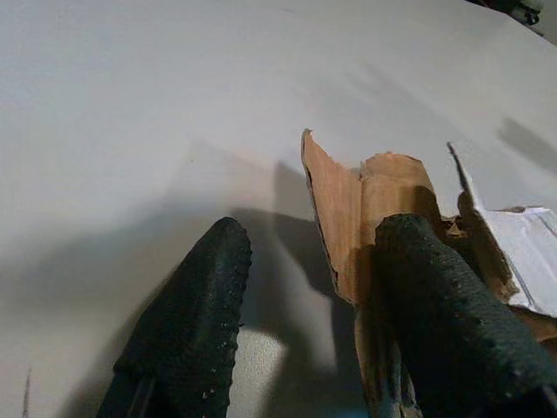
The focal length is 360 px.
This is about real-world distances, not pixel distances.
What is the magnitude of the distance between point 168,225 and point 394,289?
77 mm

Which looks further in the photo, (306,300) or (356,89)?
(356,89)

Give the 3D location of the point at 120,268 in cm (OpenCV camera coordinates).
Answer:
(-4.7, 1.7, 10.5)

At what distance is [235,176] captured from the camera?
148mm

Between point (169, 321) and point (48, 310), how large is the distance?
0.161ft

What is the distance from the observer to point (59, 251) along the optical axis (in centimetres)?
10.2

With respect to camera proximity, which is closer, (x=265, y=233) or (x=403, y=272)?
(x=403, y=272)

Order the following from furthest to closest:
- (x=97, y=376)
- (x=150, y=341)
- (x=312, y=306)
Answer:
(x=312, y=306) → (x=97, y=376) → (x=150, y=341)

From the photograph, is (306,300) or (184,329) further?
(306,300)

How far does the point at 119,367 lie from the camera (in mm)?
60

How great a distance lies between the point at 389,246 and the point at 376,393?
0.120ft

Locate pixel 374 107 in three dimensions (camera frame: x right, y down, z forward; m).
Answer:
(0.064, -0.070, 0.236)

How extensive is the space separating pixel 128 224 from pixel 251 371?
61 mm

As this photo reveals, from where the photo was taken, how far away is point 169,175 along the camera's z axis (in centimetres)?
13.6

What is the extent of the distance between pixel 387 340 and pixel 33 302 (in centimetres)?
9.2

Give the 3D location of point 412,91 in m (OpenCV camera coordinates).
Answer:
(0.105, -0.096, 0.277)

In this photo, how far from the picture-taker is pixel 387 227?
0.096m

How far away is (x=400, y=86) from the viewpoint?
0.274 metres

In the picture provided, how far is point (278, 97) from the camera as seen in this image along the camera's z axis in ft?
0.659

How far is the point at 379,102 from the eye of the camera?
0.799 ft

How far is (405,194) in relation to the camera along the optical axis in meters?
0.139

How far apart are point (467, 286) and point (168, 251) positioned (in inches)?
3.41

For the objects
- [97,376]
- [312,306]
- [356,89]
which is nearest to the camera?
[97,376]
